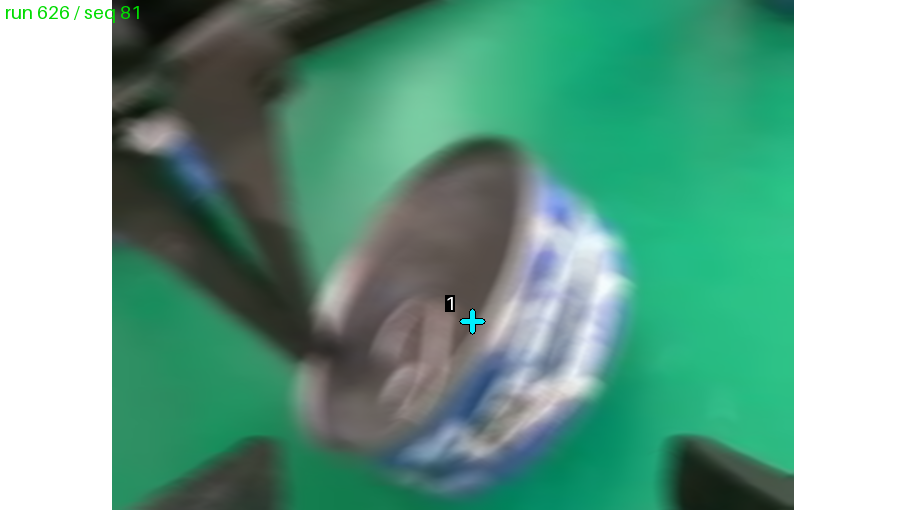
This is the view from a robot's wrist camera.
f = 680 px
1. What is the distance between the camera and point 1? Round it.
15 centimetres
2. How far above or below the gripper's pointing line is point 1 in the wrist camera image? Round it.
Up: 1 centimetre
